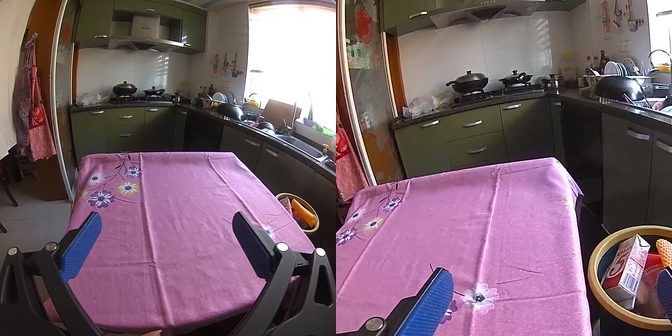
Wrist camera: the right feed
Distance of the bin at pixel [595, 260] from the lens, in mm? 373 mm
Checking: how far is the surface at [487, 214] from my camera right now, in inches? 19.7 in
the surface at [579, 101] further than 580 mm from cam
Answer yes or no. Yes
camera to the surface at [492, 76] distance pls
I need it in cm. 236.0 cm
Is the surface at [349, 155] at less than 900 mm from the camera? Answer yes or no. No
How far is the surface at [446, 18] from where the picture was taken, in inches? 74.6 in
